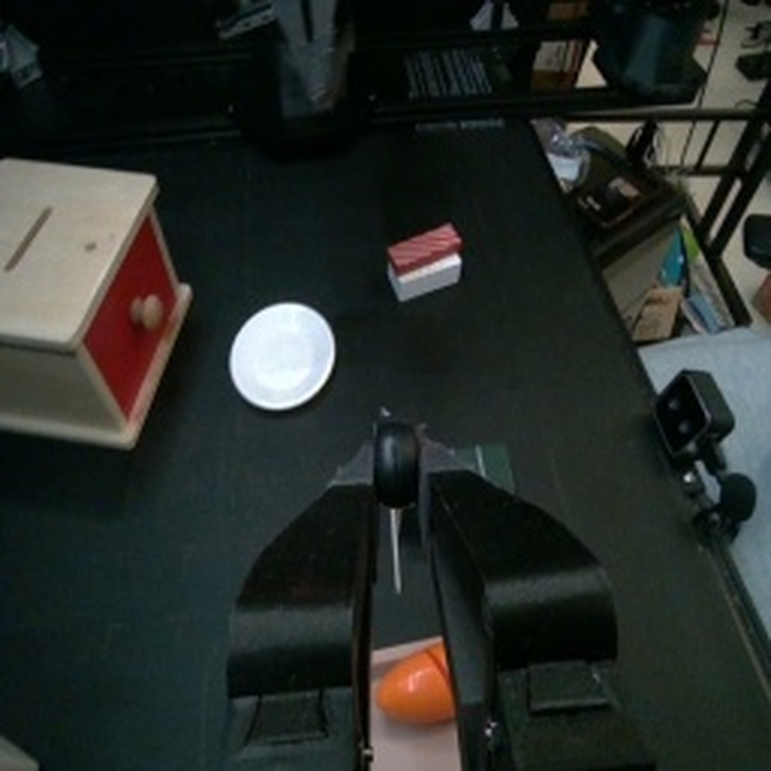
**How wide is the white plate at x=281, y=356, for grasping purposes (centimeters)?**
9.7 cm

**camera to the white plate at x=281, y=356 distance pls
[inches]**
17.7 in

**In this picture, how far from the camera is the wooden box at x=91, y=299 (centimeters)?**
33.5 cm

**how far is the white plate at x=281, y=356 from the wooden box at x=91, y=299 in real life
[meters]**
0.163 m

